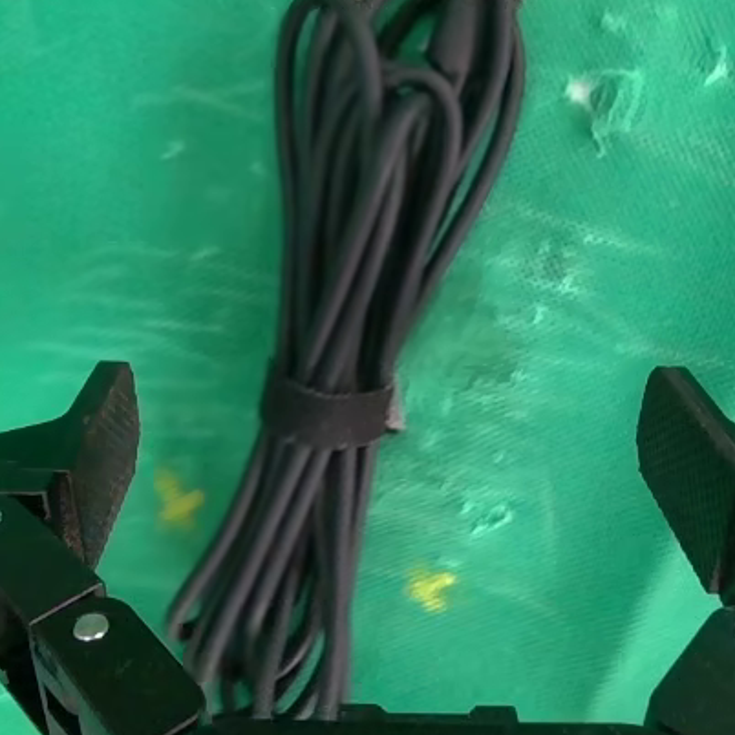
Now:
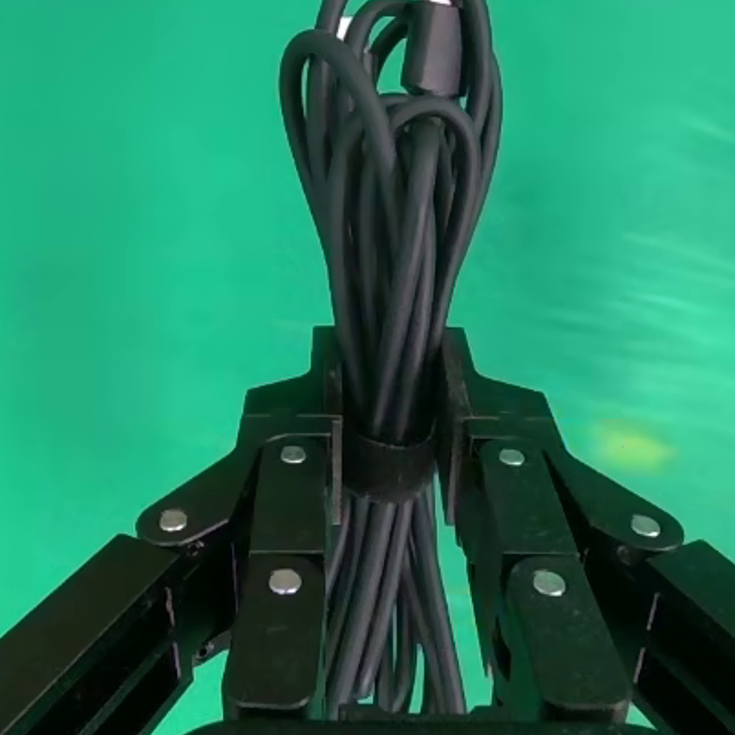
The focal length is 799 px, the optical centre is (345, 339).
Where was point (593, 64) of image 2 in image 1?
out of view
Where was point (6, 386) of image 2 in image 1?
out of view
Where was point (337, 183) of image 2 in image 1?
moved
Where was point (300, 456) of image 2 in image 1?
on the gripper
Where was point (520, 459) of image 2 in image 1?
on the gripper
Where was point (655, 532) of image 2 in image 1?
on the gripper
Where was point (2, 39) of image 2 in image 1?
out of view
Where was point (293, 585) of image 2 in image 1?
on the gripper
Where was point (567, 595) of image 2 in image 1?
on the gripper
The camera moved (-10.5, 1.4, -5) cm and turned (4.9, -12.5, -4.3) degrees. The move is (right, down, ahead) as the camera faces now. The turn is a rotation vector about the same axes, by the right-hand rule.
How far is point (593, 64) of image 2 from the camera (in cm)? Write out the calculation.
Match in image 1: out of view, so can't triangulate
Estimated depth ≈ 22.8 cm
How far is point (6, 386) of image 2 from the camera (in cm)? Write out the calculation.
Match in image 1: out of view, so can't triangulate
Estimated depth ≈ 26.4 cm
